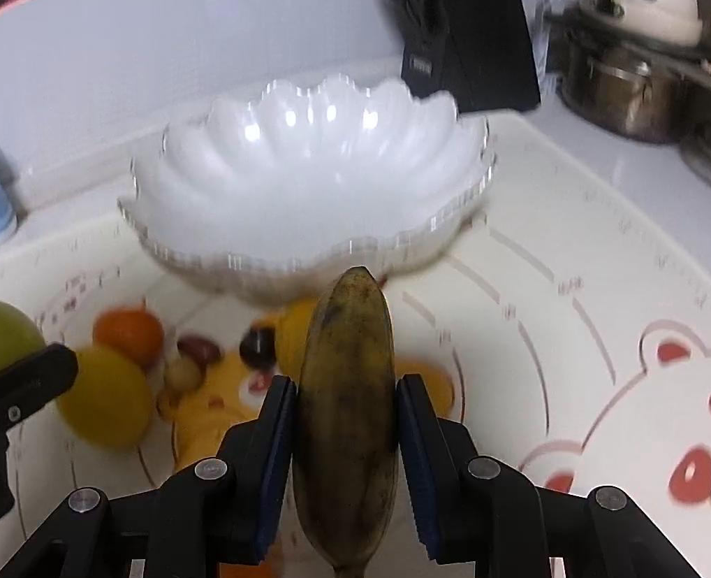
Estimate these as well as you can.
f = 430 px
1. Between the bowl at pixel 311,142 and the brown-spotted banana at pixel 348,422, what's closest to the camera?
the brown-spotted banana
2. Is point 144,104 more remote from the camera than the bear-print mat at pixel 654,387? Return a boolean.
true
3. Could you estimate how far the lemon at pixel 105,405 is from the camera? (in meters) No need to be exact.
0.19 m
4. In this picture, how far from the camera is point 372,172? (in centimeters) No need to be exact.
38 cm
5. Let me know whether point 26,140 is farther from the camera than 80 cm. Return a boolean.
false
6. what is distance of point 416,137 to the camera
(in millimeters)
374 mm
